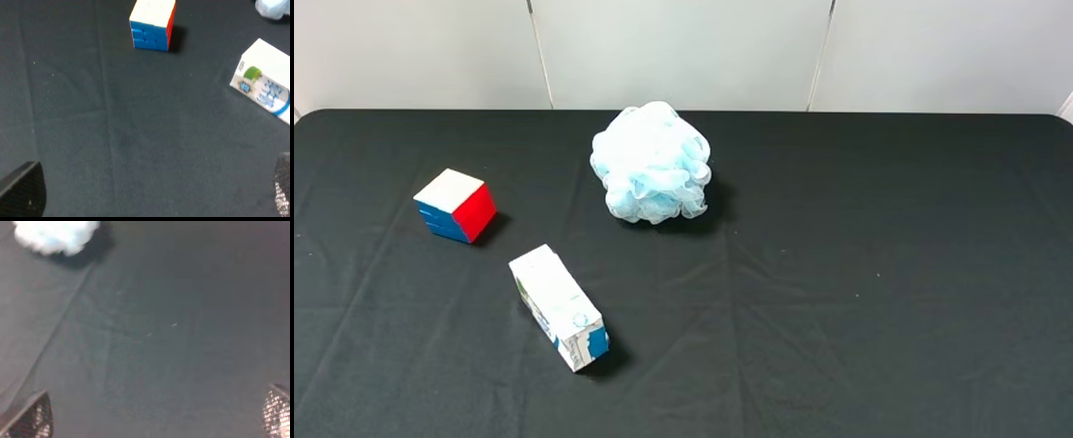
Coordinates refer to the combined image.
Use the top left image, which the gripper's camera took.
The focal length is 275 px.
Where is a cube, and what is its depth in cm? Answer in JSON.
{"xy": [152, 25], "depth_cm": 39.7}
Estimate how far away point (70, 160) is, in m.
0.35
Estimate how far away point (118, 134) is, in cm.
36.8
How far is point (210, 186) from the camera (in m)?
0.33
